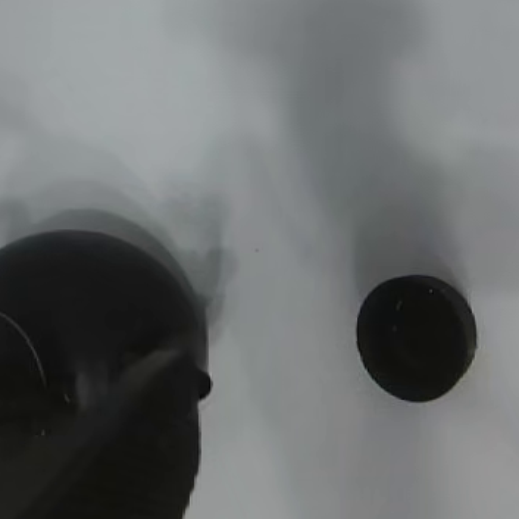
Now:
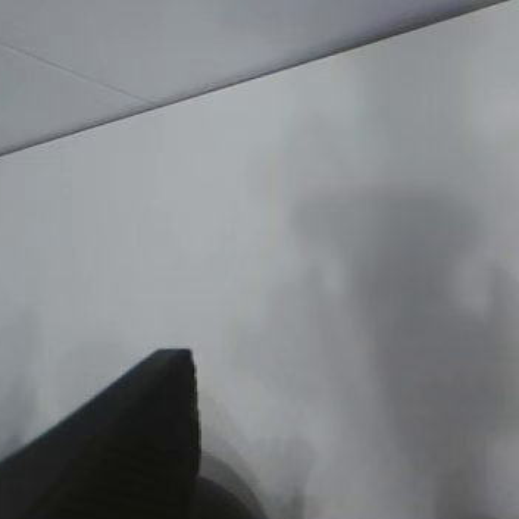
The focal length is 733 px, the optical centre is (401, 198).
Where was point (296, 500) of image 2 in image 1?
[213, 254]
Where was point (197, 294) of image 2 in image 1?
[83, 47]
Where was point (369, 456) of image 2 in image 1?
[286, 206]
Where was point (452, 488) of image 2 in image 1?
[371, 231]
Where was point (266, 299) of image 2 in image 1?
[161, 48]
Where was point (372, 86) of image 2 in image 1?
out of view
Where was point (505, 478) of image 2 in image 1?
[425, 218]
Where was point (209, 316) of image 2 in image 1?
[99, 71]
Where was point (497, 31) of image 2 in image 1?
out of view
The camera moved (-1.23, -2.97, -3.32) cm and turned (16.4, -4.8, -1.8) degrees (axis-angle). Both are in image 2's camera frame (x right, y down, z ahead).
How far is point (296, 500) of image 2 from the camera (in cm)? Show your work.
Same point in image 1: (213, 254)
Lens distortion: small
Corrected for the turn = (213, 254) rotated by (-16.4, 4.8, 1.8) degrees = (263, 467)
Shift in x = 263 - 296 = -33 px
Pixels from centre = 263 - 401 = -138 px
Depth = (focal length * move right - pixels from centre * move ahead) / shift = (733 * (-1.23) - (-138) * (-3.32)) / (-33) = (-901.59 - 458.16) / (-33) = -1359.75 / (-33) = 41.2 cm
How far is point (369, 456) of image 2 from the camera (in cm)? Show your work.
Same point in image 1: (286, 206)
Lens distortion: small
Corrected for the turn = (286, 206) rotated by (-16.4, 4.8, 1.8) degrees = (341, 419)
Shift in y = 419 - 456 = -37 px
Pixels from centre = 419 - 198 = 221 px
Depth = (focal length * move down - pixels from centre * move ahead) / shift = (733 * (-2.97) - 221 * (-3.32)) / (-37) = (-2177.01 - (-733.72)) / (-37) = -1443.29 / (-37) = 39.0 cm
